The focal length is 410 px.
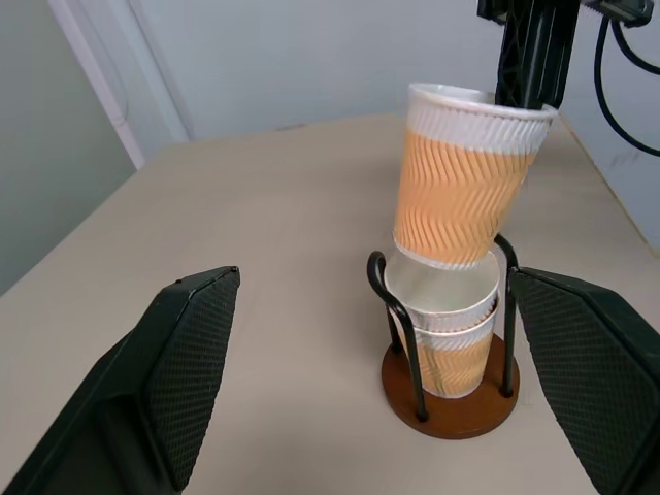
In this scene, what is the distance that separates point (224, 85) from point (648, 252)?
0.81 meters

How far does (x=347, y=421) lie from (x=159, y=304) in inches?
10.49

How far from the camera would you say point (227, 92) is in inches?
34.71

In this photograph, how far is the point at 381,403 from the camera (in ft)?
1.03

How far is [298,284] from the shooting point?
436 millimetres

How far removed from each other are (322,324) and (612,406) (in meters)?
0.33

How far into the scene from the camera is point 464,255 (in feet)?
0.70

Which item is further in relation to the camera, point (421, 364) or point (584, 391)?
point (421, 364)

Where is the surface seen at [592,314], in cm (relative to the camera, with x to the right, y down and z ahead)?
(4.7, 1.1, 7.2)

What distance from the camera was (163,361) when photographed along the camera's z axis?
6.3 cm

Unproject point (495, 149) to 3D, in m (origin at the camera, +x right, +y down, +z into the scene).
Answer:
(0.072, -0.045, 0.177)

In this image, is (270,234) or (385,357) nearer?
(385,357)

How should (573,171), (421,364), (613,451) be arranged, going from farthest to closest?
(573,171) → (421,364) → (613,451)

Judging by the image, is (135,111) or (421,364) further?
(135,111)

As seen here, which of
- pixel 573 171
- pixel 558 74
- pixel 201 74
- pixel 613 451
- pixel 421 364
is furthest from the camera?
pixel 201 74

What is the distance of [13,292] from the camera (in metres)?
0.54

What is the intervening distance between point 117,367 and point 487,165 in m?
0.17

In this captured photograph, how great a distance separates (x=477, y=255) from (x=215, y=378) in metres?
0.17

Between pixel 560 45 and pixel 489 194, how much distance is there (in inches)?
3.10

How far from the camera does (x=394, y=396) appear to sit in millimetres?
306

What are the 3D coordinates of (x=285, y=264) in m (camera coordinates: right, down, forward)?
(-0.052, 0.016, 0.466)

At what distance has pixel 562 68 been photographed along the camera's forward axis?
0.641 feet

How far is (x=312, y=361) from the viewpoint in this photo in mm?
355
